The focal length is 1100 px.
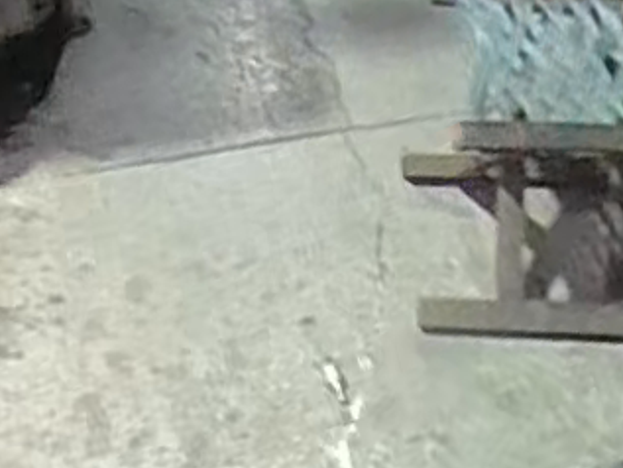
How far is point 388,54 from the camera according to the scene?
1337 millimetres

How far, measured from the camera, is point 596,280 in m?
1.053

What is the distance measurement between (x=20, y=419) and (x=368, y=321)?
32.4 centimetres

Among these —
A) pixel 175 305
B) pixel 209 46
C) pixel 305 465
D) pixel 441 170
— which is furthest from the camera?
pixel 209 46

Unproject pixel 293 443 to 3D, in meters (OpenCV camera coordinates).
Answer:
(-0.015, 0.179, 0.948)

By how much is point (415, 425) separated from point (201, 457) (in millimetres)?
185

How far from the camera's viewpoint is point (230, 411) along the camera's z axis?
3.184 ft

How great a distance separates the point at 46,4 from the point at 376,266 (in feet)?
1.414

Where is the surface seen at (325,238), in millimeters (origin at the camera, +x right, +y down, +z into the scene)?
(14, 5, 1122)

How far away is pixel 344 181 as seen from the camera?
1.185 metres

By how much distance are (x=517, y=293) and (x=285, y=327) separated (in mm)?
224

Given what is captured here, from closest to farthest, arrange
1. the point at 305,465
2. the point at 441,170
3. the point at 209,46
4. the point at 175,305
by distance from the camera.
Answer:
the point at 305,465
the point at 175,305
the point at 441,170
the point at 209,46

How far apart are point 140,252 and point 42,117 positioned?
0.265 meters

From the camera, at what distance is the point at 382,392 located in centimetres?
98.5

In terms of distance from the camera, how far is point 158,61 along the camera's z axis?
4.386 feet

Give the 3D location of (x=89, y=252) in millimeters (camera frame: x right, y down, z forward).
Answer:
(-224, 19, 1125)

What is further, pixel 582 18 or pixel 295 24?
pixel 295 24

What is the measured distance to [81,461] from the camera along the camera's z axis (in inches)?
37.00

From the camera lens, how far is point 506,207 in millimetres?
1051

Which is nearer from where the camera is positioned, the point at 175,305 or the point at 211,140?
the point at 175,305

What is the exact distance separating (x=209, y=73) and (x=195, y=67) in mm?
19

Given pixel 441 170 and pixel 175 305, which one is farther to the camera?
pixel 441 170

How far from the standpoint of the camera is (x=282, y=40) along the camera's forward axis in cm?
135.3
